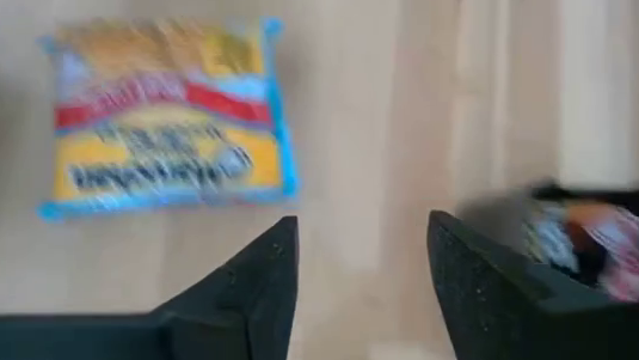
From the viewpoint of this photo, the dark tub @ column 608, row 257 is 7 inches away.
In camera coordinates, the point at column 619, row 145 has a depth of 12 inches.
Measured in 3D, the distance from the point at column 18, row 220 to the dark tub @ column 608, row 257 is 12 inches.
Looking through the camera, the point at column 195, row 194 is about 9 inches away.
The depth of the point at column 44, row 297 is 9 inches.
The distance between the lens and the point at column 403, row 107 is 11 inches.
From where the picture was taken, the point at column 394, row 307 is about 10 inches away.
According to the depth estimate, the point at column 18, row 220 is 9 inches from the camera.
